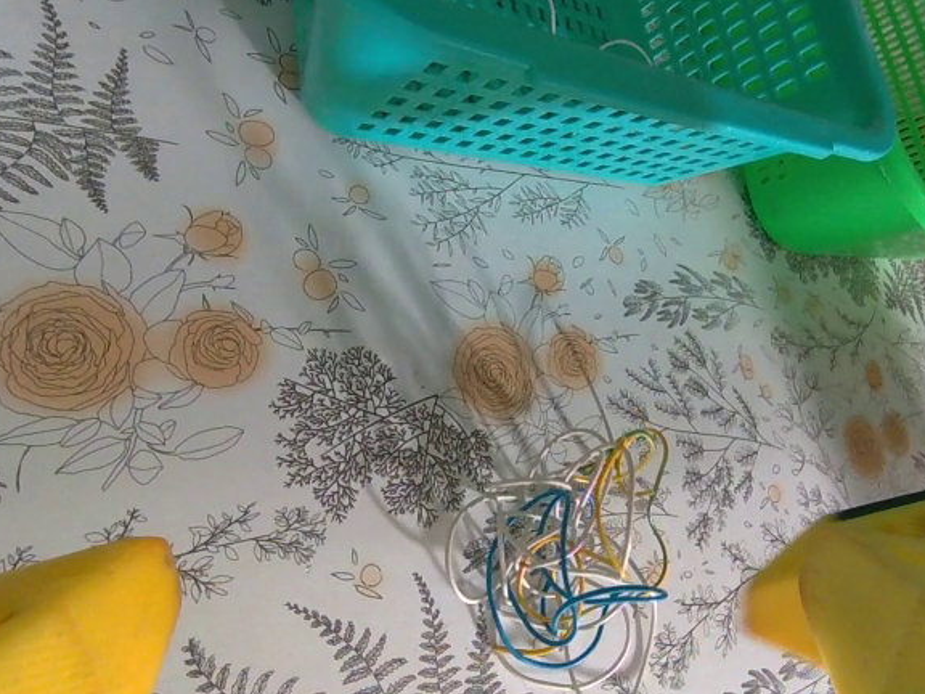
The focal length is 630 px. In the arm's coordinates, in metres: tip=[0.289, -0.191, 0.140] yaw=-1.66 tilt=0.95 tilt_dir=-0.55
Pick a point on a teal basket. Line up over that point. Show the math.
Teal basket: at (765, 69)
Going straight down, the gripper lands at: (279, 570)
Gap right in the image: about 0.189 m
Gap up in the image: about 0.223 m
Image right, in the arm's axes = (cos(yaw), sin(yaw)) = (cos(-1.66), sin(-1.66)) = (-0.089, -0.996)
Image up, in the arm's axes = (-sin(yaw), cos(yaw)) = (0.996, -0.089)
Move = gap right * image right + gap up * image up = 0.189 * (-0.089, -0.996) + 0.223 * (0.996, -0.089) = (0.205, -0.208) m
New position = tip + move = (0.289, -0.191) + (0.205, -0.208) = (0.494, -0.399) m
Distance to move = sqrt(0.205^2 + (-0.208)^2) = 0.292 m
Already lined up (within 0.02 m)? 0.292 >= 0.02, so no
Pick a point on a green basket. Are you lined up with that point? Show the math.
Green basket: at (911, 204)
Going straight down, the gripper lands at: (279, 570)
Gap right in the image: about 0.246 m
Gap up in the image: about 0.154 m
Image right, in the arm's axes = (cos(yaw), sin(yaw)) = (cos(-1.66), sin(-1.66)) = (-0.089, -0.996)
Image up, in the arm's axes = (-sin(yaw), cos(yaw)) = (0.996, -0.089)
Move = gap right * image right + gap up * image up = 0.246 * (-0.089, -0.996) + 0.154 * (0.996, -0.089) = (0.131, -0.259) m
New position = tip + move = (0.289, -0.191) + (0.131, -0.259) = (0.420, -0.450) m
Distance to move = sqrt(0.131^2 + (-0.259)^2) = 0.290 m
Lined up (within 0.02 m)? 0.290 >= 0.02, so no
